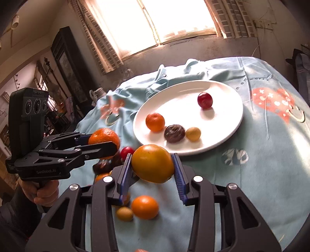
Q: Compute the norm of the vector from the surface at <140, 186> to the surface at <127, 203>.
A: They're about 1.5 inches apart.
Q: What distance is the plate at <232, 124> from the camera at?
A: It's 6.9 inches away.
Q: Of the surface at <187, 164> and the smooth yellow-orange fruit at <153, 162>, which has the smaller depth?
A: The smooth yellow-orange fruit at <153, 162> is nearer.
Q: what depth is the surface at <58, 147> at
A: The depth is 5.6 inches.
Q: Find the difference in distance from the camera, the surface at <209, 167> versus the surface at <197, 197>.
A: It's 4.0 inches farther away.
Q: Report the depth value at the surface at <127, 203>.
A: Roughly 6.5 inches.
Q: Please report the distance between the lens and the surface at <140, 186>.
A: Roughly 7.5 inches from the viewpoint.
Q: What's the z-distance of the surface at <168, 69> from the camera?
A: I'd say 23.3 inches.
